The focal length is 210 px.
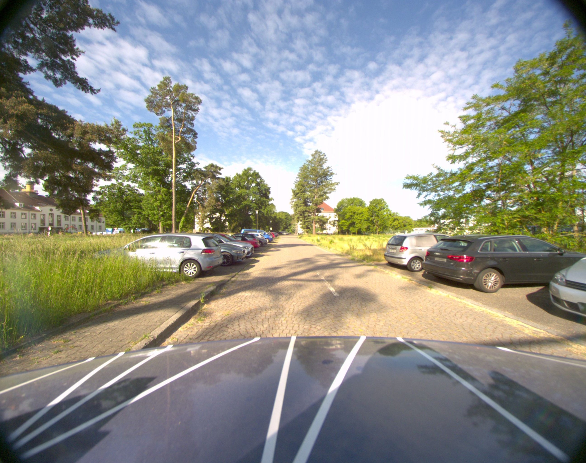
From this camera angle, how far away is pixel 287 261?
38.5 ft

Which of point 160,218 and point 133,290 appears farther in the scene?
point 160,218

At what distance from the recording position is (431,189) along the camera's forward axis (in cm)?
1149

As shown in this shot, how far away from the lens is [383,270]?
30.3 ft

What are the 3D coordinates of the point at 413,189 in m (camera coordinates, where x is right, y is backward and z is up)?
(6.66, -11.47, 2.45)

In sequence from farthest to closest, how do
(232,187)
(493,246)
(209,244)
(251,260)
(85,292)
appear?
1. (232,187)
2. (251,260)
3. (209,244)
4. (493,246)
5. (85,292)

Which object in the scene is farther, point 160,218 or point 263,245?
point 160,218

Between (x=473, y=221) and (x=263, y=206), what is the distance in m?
73.3

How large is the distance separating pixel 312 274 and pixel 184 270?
4.44m

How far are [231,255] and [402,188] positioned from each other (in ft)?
32.7

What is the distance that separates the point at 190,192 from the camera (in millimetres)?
57926

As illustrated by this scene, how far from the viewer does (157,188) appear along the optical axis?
150 ft

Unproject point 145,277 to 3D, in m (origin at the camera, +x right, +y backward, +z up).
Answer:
(-3.75, -5.18, -1.11)

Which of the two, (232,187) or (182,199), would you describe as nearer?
(182,199)

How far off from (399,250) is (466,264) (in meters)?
2.93

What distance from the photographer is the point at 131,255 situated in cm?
525

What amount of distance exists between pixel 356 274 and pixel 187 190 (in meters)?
60.9

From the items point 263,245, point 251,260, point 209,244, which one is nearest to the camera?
point 209,244

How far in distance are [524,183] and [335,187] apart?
59.6 metres

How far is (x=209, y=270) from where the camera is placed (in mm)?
6804

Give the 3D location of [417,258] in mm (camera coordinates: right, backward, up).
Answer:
(4635, -7720, -913)

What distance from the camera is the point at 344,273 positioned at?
836 cm

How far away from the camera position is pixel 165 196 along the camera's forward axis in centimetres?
4773
